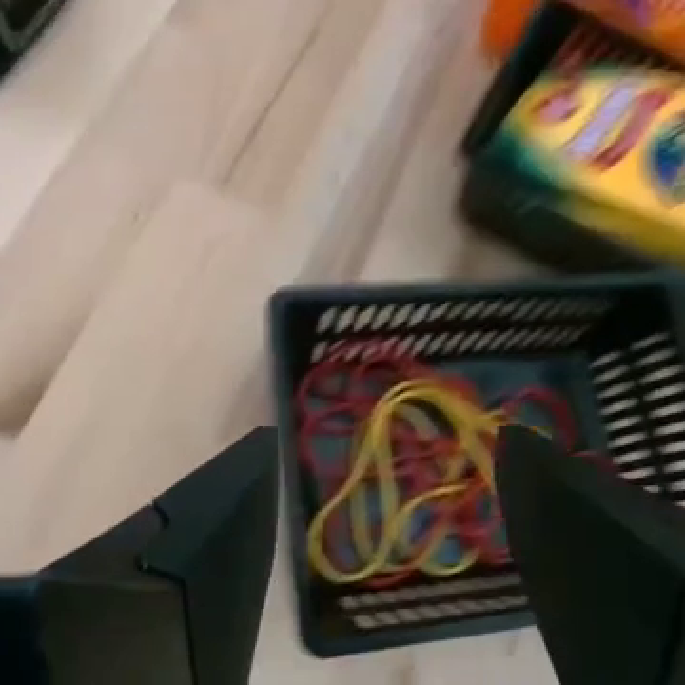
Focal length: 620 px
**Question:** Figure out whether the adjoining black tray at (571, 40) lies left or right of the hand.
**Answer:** right

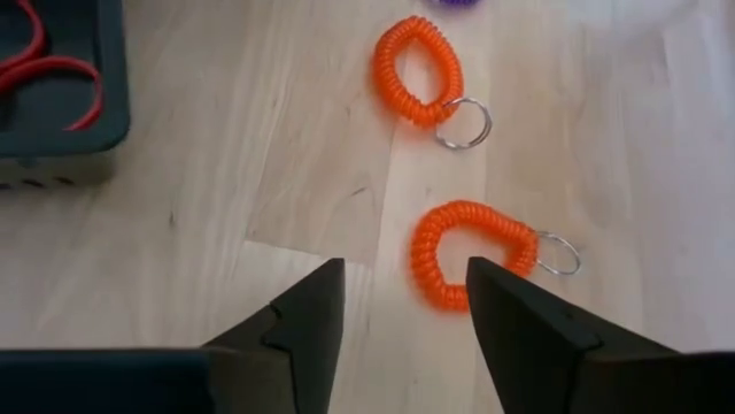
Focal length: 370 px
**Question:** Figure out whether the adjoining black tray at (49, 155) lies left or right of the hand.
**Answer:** left

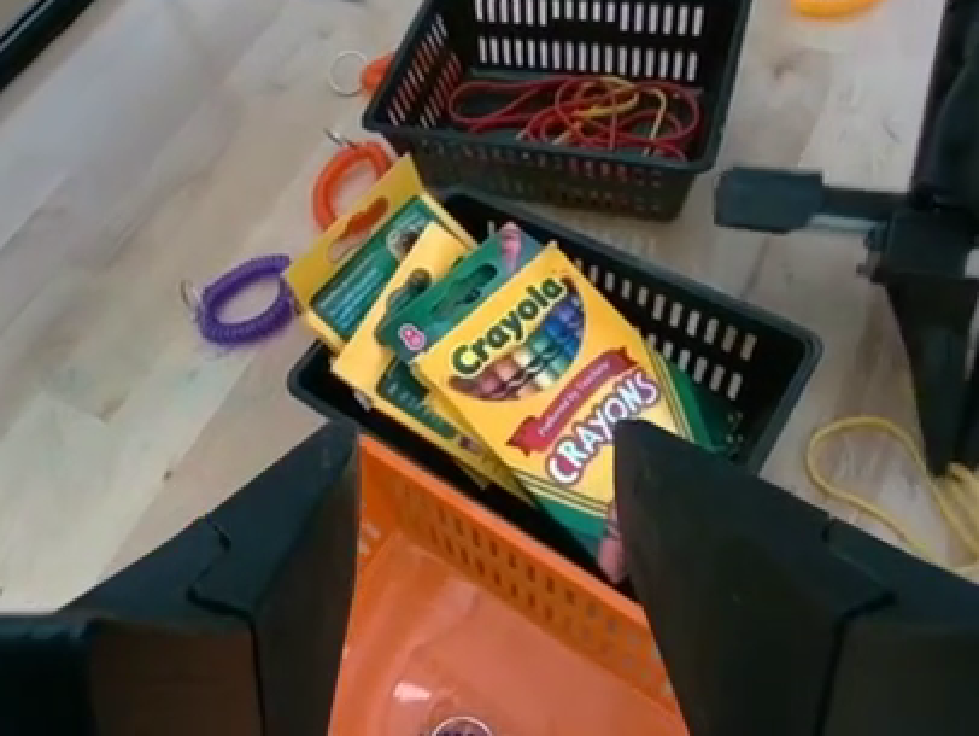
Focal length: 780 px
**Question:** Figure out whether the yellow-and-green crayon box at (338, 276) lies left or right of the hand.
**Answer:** left

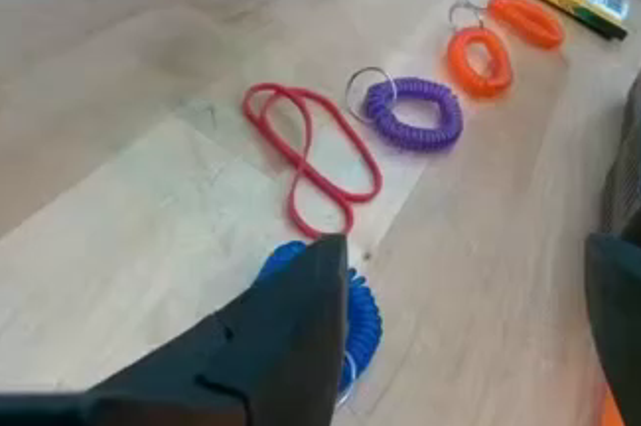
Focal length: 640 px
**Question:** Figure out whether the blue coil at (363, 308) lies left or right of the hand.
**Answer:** left

